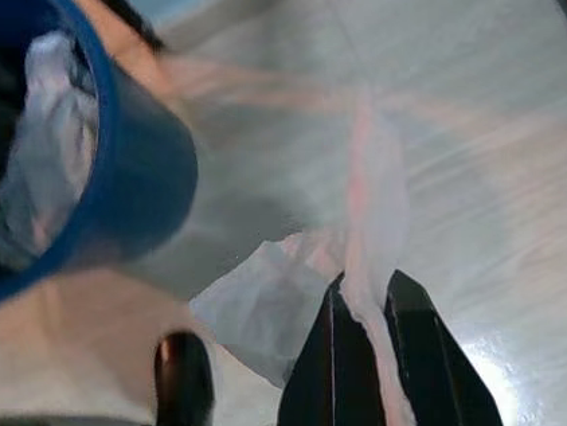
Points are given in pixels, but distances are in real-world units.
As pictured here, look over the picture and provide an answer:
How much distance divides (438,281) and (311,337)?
575 millimetres

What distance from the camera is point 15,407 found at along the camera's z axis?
0.691 metres

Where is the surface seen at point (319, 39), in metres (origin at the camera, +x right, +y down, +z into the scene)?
(0.044, -0.213, 0.665)

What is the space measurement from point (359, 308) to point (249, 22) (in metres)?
0.651

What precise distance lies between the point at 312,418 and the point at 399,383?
0.48 inches

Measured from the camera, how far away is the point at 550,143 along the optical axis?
2.018 feet

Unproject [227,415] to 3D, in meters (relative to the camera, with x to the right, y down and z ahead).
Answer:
(-0.064, 0.237, 0.642)

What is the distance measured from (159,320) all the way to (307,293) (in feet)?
1.903

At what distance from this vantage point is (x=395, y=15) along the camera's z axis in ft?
2.145

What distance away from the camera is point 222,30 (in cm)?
68.3

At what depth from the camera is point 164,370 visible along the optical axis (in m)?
0.652

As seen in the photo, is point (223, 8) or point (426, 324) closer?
point (426, 324)

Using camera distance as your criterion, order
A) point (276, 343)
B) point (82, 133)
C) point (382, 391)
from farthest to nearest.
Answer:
point (82, 133), point (276, 343), point (382, 391)

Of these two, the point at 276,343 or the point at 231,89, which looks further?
the point at 231,89

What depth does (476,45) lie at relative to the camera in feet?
2.090

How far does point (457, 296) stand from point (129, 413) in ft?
1.355

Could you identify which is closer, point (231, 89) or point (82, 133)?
point (82, 133)

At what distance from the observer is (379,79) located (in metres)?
0.651

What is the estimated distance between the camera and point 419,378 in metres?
0.071

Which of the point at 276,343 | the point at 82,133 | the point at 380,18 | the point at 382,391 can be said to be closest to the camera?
the point at 382,391

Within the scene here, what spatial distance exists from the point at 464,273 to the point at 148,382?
39.7 cm

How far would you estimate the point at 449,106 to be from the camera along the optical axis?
2.088 feet

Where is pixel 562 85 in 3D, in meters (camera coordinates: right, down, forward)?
(0.329, -0.151, 0.617)
